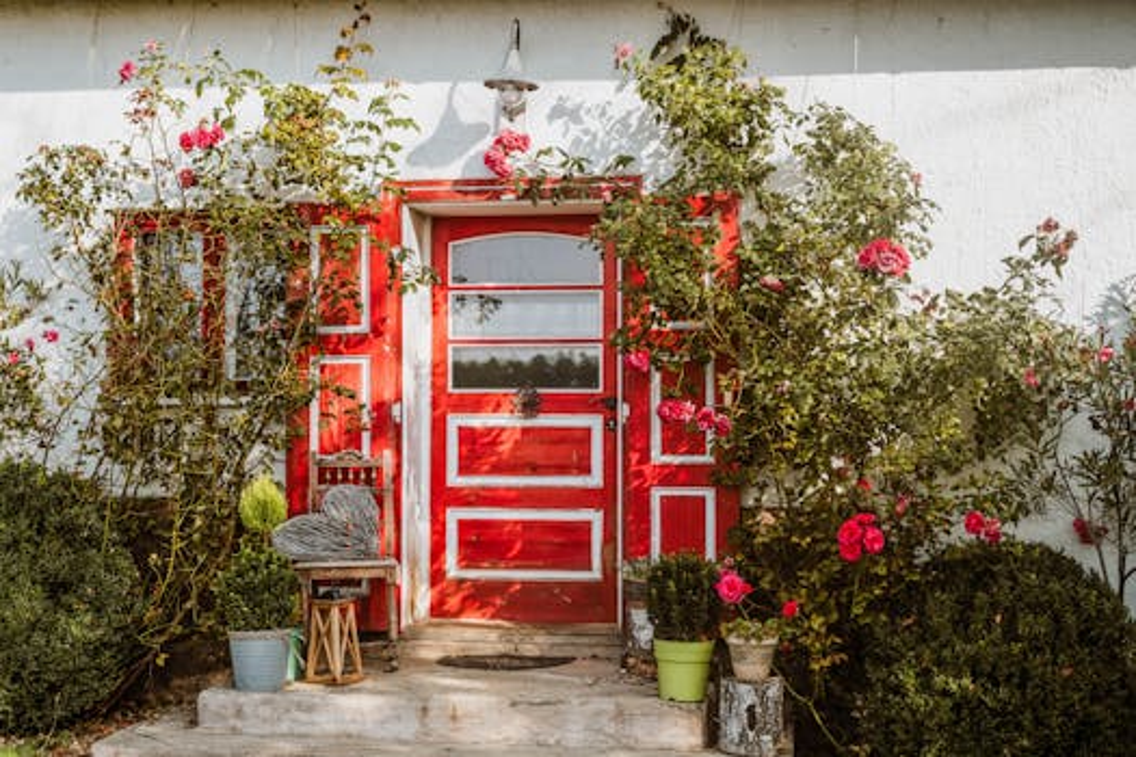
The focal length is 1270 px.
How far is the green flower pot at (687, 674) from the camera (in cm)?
573.0
